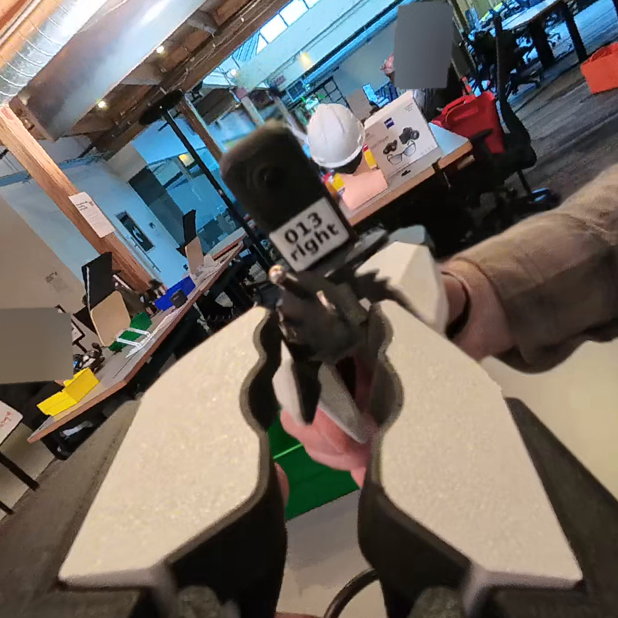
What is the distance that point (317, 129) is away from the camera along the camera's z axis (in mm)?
1758

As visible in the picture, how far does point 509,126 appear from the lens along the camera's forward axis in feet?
8.35

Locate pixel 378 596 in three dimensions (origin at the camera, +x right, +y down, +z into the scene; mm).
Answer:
(66, 272, 410)

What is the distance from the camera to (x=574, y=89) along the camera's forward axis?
4.69m

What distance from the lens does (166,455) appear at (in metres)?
0.08

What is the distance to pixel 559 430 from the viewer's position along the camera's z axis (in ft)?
1.47

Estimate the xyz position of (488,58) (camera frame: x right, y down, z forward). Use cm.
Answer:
(188.9, -255.8, 506.6)

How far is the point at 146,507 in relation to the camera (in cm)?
6.9

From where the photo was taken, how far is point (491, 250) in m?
0.31

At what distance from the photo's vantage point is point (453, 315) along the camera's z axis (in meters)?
0.28

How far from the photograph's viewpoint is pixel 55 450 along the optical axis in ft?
9.62

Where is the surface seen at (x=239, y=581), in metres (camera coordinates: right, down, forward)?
(-0.011, 0.044, 0.070)
